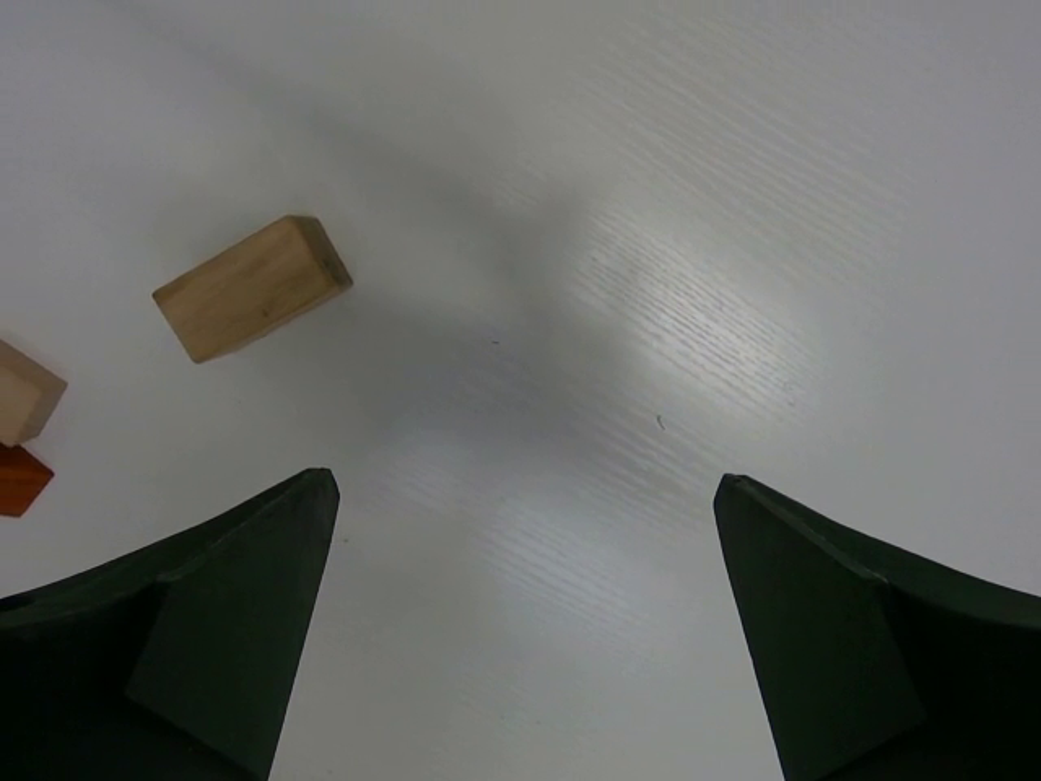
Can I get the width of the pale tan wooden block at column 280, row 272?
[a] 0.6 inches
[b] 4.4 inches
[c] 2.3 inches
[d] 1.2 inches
d
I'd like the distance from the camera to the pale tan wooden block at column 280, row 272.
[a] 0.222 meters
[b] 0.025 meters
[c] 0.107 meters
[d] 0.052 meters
a
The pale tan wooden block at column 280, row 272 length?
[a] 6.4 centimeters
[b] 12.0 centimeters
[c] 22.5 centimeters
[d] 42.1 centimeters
a
